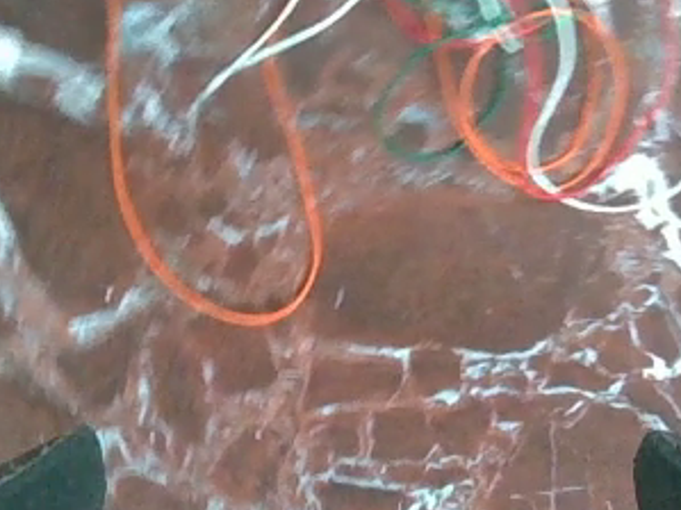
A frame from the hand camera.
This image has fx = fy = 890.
**Which one is closer up, pixel (224, 292) or pixel (618, 262)? Format: JSON**
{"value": "pixel (224, 292)"}

**Distance of pixel (228, 178) from the lens? (Unit: centimetres) Format: JSON**
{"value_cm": 35.0}

**Estimate how far from the lens pixel (331, 155) is. (Unit: centimetres) Format: JSON**
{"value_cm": 37.1}

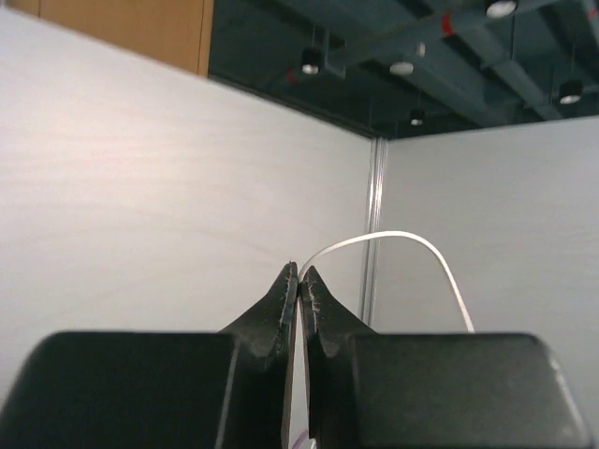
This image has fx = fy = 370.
**Which one is closer up, pixel (221, 35) or pixel (457, 160)? Format: JSON**
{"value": "pixel (457, 160)"}

**Distance of pixel (8, 92) from the lens? (Unit: centimetres) Format: JSON**
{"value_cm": 46.0}

**Estimate how far from the lens pixel (128, 37) is. (Unit: centimetres) Format: JSON**
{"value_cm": 143.4}

